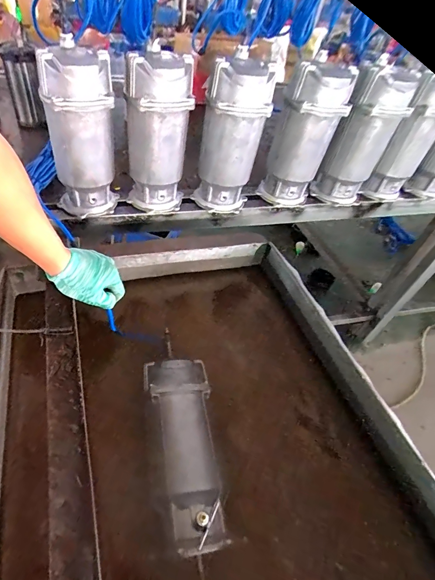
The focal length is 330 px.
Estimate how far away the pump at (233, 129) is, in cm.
70.9
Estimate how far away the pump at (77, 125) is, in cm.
66.2
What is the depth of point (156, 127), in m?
0.642
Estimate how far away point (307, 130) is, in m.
0.692
